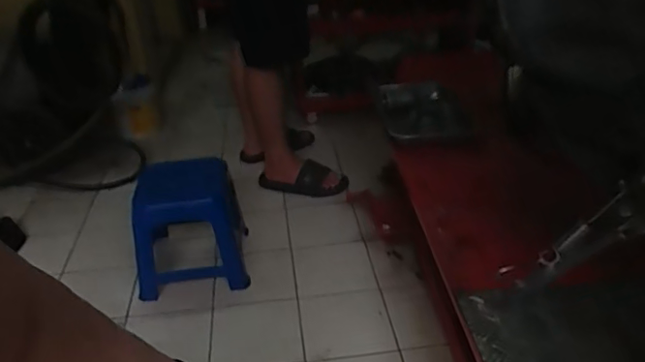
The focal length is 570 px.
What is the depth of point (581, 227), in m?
0.583
